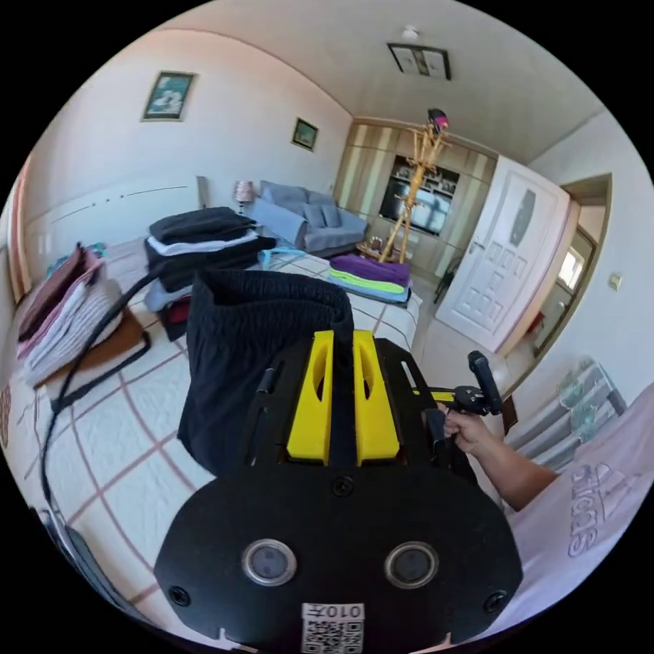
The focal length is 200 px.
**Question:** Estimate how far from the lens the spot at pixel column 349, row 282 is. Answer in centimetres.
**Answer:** 109.3 cm.

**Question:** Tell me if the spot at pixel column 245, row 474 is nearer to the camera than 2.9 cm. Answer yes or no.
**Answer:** No.

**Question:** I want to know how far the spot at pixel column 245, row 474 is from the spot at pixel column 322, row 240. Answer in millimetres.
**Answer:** 3241 mm.

